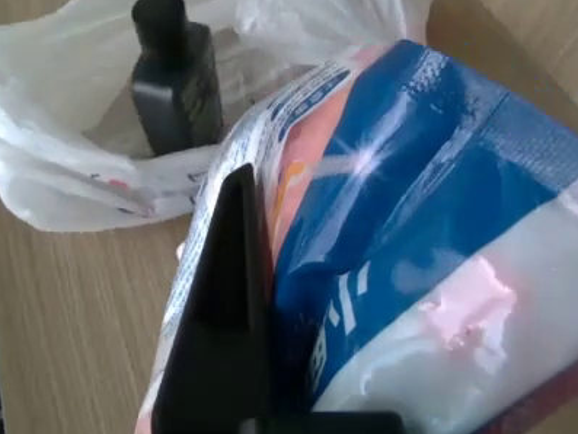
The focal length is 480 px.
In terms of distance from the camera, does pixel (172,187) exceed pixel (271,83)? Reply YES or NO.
NO
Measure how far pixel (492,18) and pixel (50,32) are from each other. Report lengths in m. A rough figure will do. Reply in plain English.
Around 0.36 meters.
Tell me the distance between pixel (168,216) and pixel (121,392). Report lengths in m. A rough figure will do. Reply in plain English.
Looks like 0.13 meters.
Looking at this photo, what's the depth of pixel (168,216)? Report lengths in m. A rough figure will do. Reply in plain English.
Depth: 0.35 meters.
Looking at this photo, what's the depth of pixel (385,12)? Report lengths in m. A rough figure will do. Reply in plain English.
0.35 meters from the camera.
